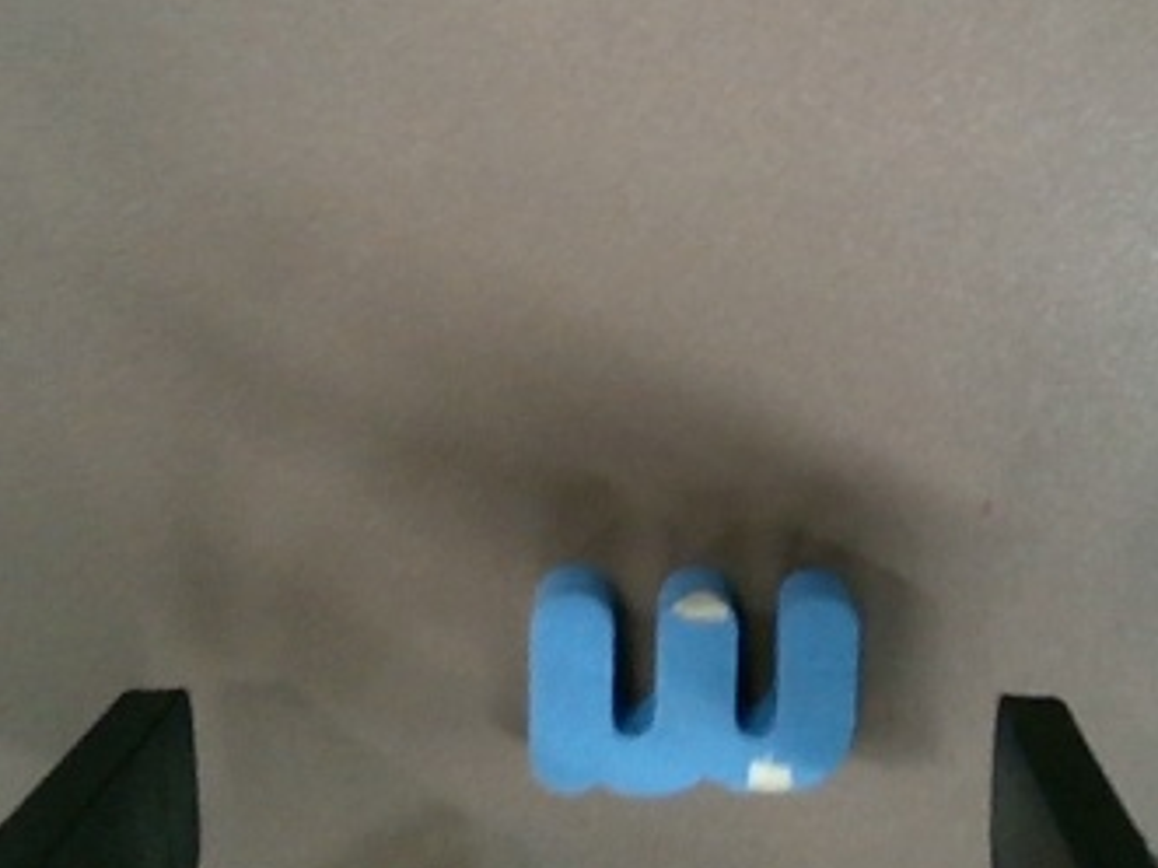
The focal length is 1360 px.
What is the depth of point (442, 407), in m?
0.15
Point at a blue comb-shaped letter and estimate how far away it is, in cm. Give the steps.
Position in the image: (687, 736)
Edges: (694, 568), (694, 785)
Size in the image = 785 - 568 = 217 px
Physical size: about 2.4 cm
Distance = focal length * physical size / size in the image = 1360 * 2.4 / 217 = 15.0 cm
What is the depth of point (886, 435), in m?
0.15
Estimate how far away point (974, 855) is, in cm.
16.4
